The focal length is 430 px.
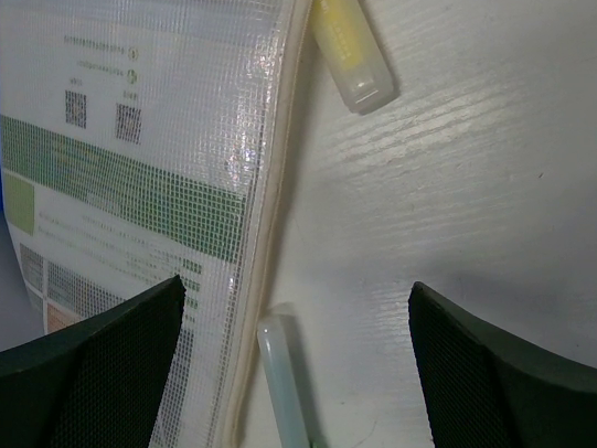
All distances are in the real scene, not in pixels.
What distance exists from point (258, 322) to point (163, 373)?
0.101m

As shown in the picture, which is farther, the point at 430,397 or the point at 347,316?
the point at 347,316

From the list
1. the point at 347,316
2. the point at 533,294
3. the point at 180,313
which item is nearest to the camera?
the point at 180,313

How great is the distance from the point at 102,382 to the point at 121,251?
18.8cm

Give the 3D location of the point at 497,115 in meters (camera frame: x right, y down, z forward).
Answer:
(0.081, -0.044, 0.174)

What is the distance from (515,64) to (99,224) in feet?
0.802

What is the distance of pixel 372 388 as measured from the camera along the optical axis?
0.702ft

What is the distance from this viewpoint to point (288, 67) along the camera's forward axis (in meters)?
0.194

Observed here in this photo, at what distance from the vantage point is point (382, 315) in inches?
8.15

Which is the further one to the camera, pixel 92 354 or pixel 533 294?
pixel 533 294

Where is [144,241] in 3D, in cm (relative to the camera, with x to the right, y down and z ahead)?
(-9.2, 1.0, 25.8)

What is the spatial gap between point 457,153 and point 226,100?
110 mm

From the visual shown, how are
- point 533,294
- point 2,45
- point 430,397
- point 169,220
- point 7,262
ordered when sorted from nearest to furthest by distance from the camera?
point 430,397
point 533,294
point 169,220
point 2,45
point 7,262

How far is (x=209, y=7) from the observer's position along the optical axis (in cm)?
20.9

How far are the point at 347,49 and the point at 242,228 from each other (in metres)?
0.099

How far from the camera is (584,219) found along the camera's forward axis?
164 millimetres

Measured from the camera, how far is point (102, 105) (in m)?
0.255

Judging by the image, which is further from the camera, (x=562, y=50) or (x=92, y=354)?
(x=562, y=50)

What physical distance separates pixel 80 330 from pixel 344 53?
0.492 feet

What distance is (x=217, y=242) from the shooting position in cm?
23.2

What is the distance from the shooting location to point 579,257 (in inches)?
6.54

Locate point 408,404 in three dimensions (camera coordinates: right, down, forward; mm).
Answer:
(54, 88, 206)

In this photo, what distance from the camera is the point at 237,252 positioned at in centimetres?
22.8
